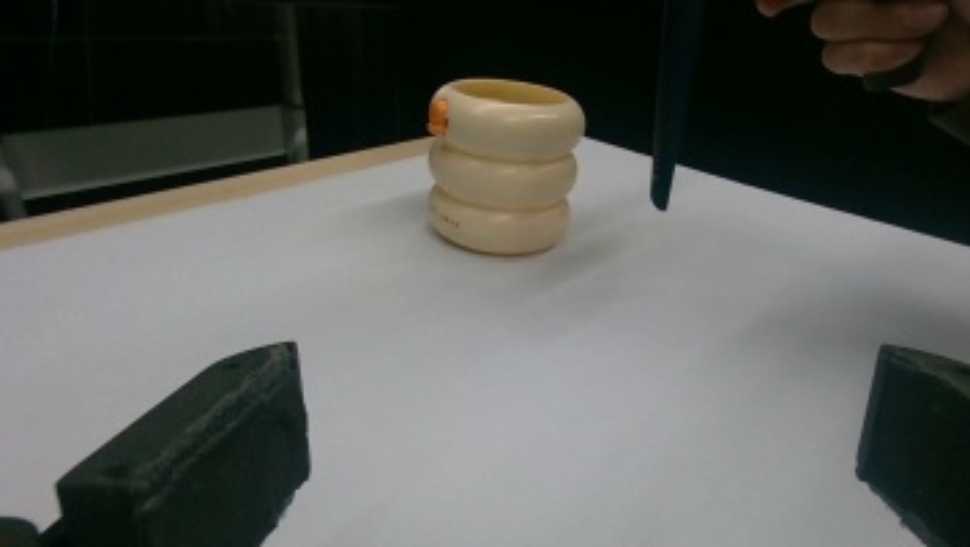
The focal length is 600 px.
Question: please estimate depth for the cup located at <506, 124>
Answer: About 357 millimeters from the camera.

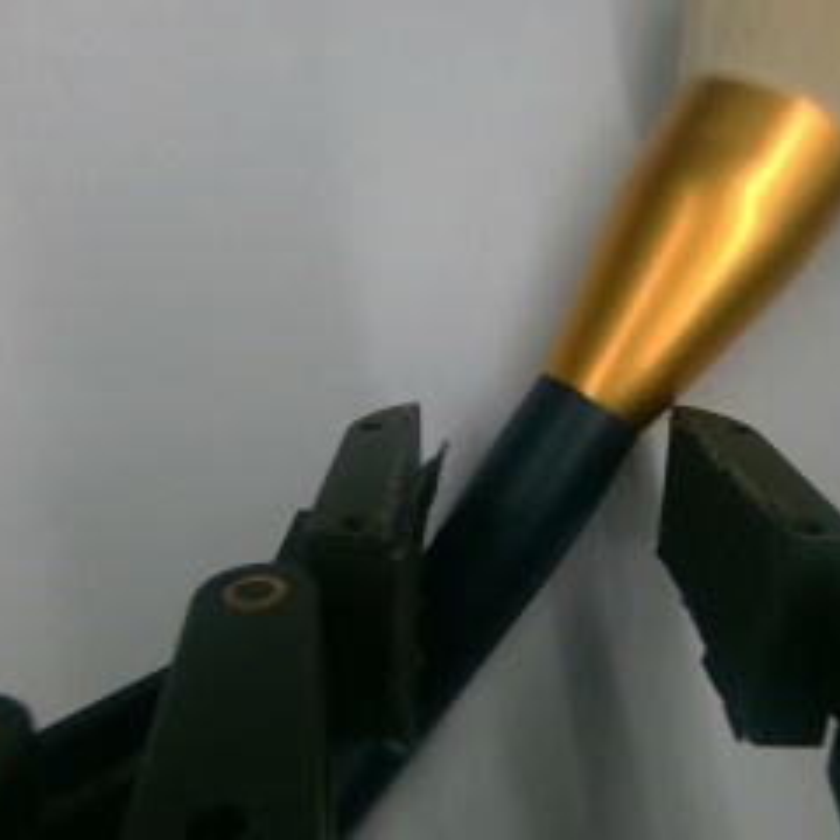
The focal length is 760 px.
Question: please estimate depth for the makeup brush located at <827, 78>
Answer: About 84 millimeters from the camera.

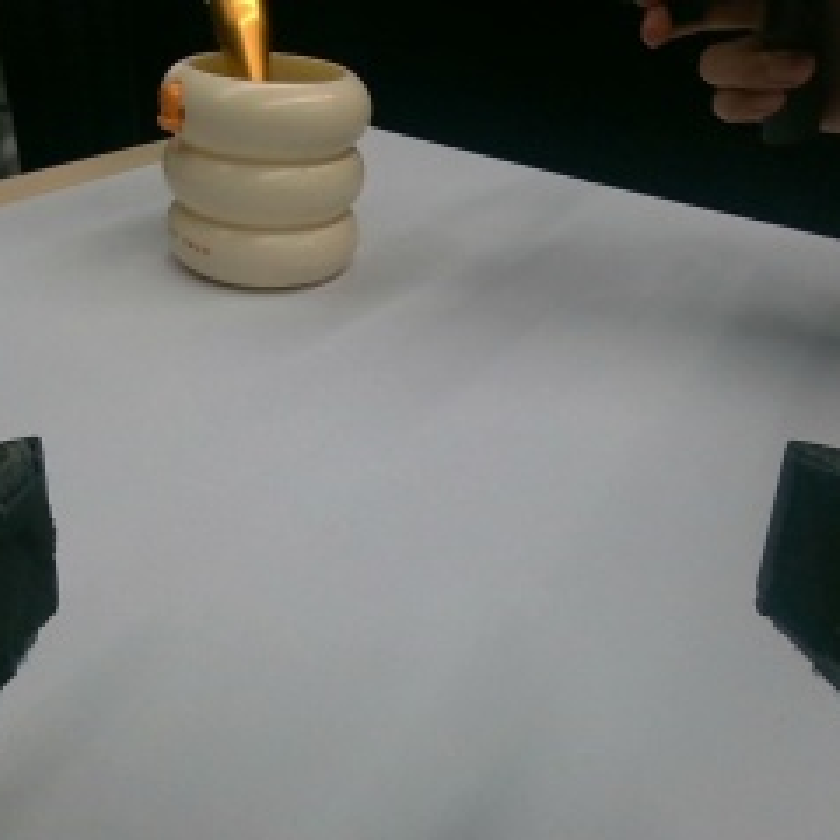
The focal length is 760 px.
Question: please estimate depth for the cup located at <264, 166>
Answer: About 352 millimeters from the camera.

